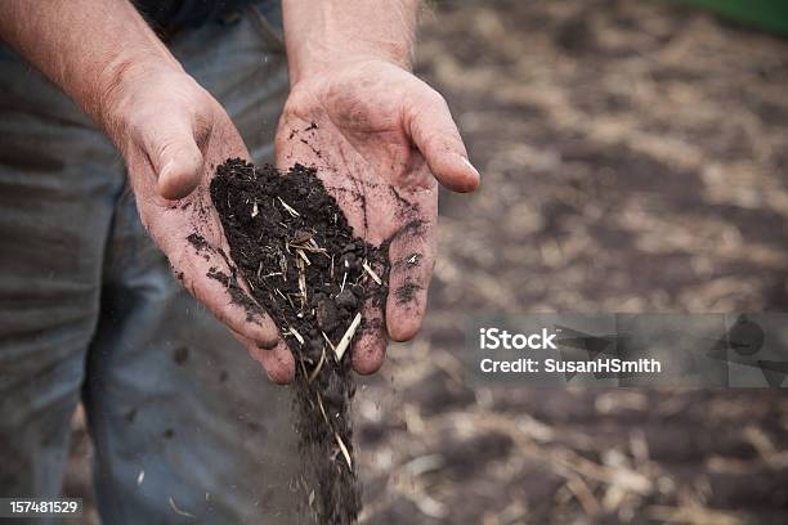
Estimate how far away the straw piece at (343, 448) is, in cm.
141.9
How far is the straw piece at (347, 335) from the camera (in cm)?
141.8
